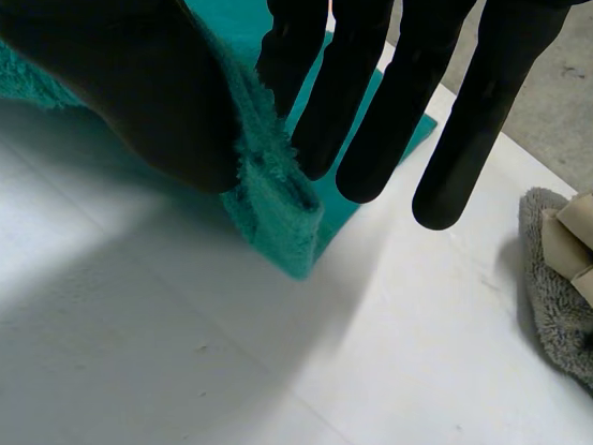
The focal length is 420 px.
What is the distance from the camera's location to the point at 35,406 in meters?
0.118

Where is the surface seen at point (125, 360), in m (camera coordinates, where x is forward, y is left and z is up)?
(0.135, 0.054, -0.044)

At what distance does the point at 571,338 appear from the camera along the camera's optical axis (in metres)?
0.224

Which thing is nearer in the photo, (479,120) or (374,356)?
(479,120)

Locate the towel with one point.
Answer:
(278, 197)

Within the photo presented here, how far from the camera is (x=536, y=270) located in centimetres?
27.1

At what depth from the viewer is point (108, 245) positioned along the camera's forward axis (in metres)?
0.156

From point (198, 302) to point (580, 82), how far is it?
0.574 meters

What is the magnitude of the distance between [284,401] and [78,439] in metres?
0.065

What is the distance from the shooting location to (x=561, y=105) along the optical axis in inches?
21.23

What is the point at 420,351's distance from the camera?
198mm

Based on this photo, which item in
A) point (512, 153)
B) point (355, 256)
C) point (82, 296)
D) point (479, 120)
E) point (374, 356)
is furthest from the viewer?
point (512, 153)

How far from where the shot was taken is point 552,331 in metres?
0.226

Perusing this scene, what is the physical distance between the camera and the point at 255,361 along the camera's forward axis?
15.5 cm

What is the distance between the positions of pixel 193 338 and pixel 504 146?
1.665ft

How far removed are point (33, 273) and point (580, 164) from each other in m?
0.638

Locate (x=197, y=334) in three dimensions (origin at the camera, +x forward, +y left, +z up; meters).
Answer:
(0.151, 0.035, -0.040)

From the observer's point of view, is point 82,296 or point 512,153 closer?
point 82,296
